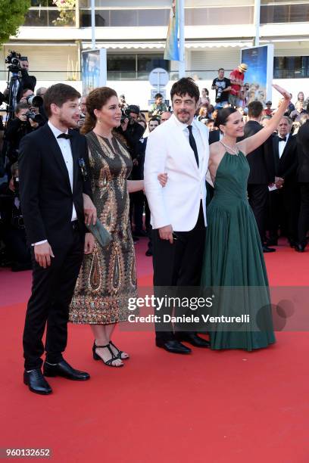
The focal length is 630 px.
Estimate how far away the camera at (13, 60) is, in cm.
822.7
